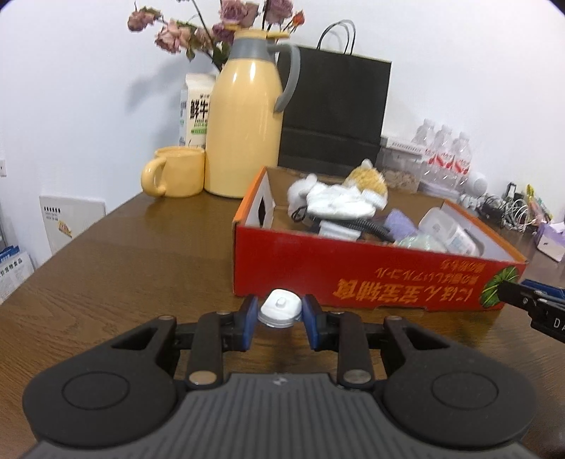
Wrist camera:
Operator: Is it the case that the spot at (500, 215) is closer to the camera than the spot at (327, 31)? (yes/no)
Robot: No
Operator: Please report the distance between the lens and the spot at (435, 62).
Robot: 52.1 centimetres
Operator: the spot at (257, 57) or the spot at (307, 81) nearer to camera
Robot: The spot at (257, 57)
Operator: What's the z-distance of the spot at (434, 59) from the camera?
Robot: 51.8 centimetres
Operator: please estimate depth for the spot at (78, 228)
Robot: 80.8 centimetres
